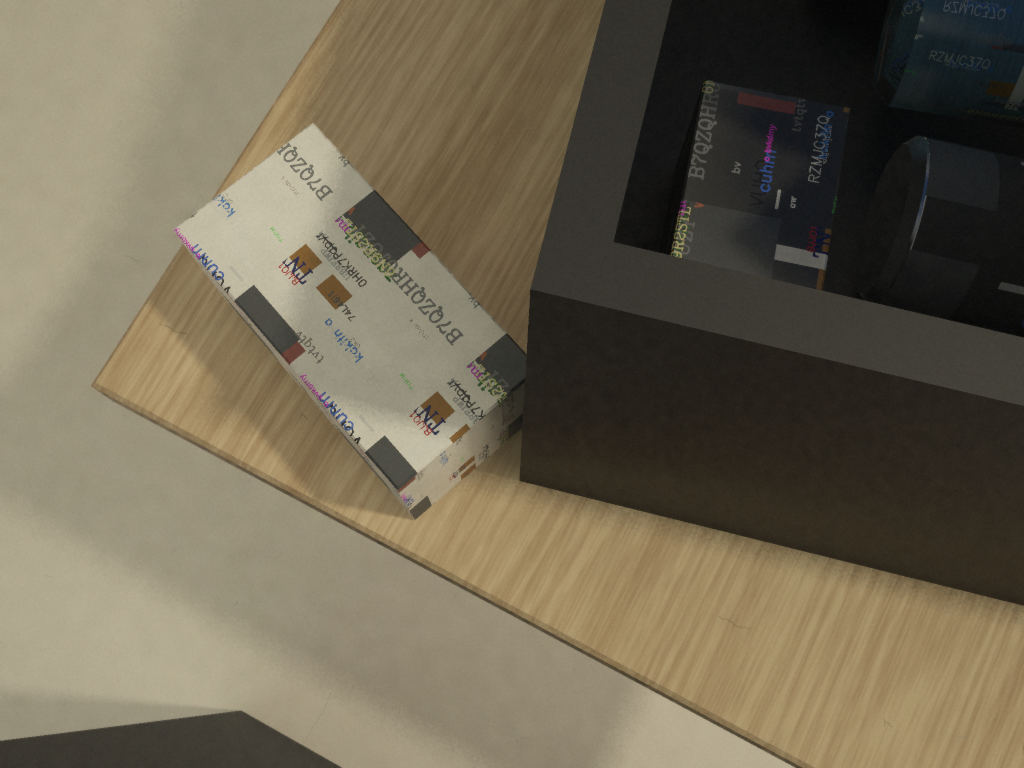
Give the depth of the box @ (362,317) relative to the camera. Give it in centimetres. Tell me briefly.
37.1 cm, roughly.
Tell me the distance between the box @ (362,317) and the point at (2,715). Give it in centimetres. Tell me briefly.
roughly 87.1 cm
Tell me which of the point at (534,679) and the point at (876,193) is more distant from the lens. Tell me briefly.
the point at (534,679)
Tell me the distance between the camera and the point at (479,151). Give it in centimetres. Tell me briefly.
About 46.6 cm from the camera.
